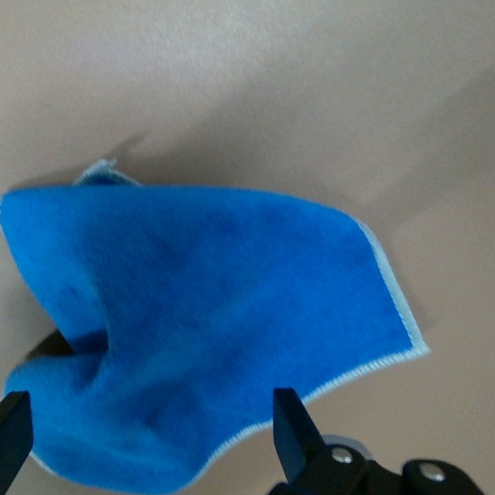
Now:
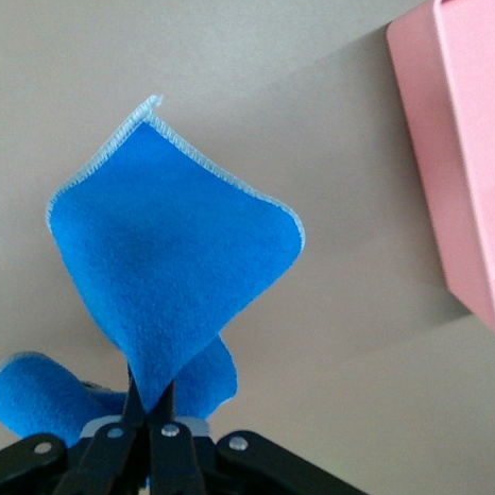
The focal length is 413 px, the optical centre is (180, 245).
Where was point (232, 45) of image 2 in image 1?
[353, 51]
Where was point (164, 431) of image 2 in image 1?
on the gripper
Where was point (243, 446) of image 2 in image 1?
on the gripper
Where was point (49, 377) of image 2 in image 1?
moved
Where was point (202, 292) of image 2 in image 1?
moved
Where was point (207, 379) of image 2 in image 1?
moved
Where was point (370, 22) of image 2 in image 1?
out of view
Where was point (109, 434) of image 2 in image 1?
on the gripper
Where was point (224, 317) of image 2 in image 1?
moved
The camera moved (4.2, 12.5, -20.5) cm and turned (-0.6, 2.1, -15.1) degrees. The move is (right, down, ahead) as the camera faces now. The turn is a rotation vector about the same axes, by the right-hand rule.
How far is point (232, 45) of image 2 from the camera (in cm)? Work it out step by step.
Same point in image 1: (353, 51)
Lens distortion: small
With the camera's turn undone = (353, 51) rotated by (0.6, -2.1, 15.1) degrees = (381, 98)
Shift in x = 381 - 232 = 149 px
Pixels from centre = 381 - 180 = 201 px
Depth = (focal length * move right - pixels from centre * move ahead) / shift = (413 * 4.2 - 201 * (-20.5)) / 149 = (1734.6 - (-4120.5)) / 149 = 5855.1 / 149 = 39.3 cm
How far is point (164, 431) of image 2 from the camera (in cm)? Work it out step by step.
Same point in image 1: it moves with the camera, so can't triangulate
Depth by eye ≈ 11.6 cm
